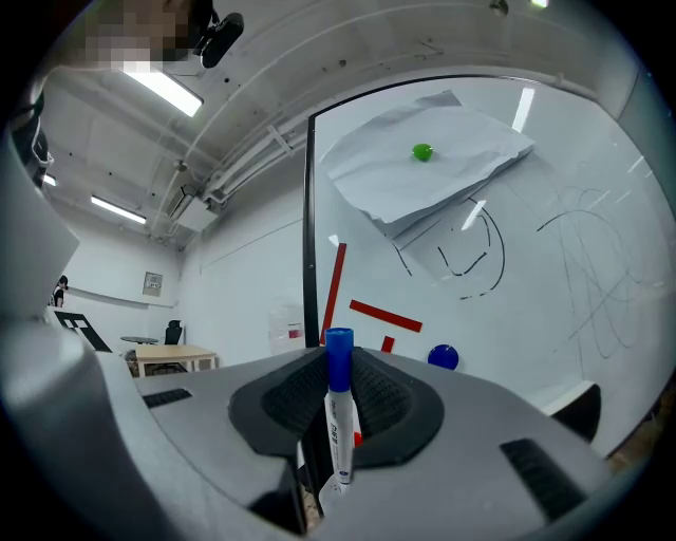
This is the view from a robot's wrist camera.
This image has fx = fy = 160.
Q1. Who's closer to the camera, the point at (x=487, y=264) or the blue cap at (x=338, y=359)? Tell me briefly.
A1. The blue cap at (x=338, y=359), it seems.

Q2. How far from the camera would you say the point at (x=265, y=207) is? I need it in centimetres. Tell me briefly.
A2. Its depth is about 191.5 cm.

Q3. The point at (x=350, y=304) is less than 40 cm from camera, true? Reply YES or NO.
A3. YES.

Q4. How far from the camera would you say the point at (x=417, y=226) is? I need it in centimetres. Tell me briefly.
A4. 17.0 cm from the camera.

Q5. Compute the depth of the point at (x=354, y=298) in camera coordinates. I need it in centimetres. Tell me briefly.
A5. Looks like 18.2 cm.

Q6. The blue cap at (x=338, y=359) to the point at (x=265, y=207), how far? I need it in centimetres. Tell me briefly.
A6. It's about 223.4 cm.

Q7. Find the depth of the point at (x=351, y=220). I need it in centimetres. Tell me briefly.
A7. Roughly 20.9 cm.

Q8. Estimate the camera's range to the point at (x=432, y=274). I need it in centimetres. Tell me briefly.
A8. Approximately 15.4 cm.

